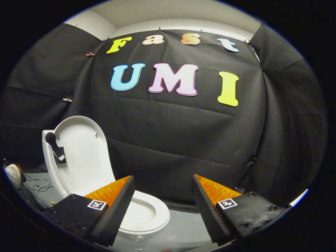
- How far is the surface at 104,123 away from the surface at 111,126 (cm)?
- around 9.9 cm
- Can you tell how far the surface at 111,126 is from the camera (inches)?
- around 34.3 in
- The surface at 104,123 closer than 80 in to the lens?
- yes
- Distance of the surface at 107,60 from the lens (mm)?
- around 1004 mm
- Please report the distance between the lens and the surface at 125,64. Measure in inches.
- around 36.8 in
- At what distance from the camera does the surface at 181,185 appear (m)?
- around 0.728 m
